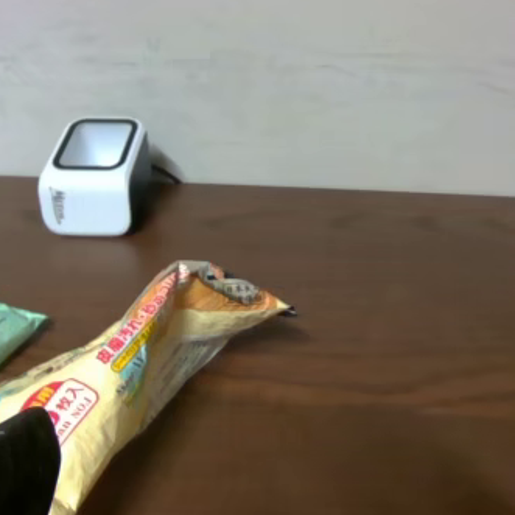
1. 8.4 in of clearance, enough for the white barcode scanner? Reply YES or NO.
YES
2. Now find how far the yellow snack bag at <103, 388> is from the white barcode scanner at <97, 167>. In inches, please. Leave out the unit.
12.2
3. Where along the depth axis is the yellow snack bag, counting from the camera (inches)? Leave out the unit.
9.3
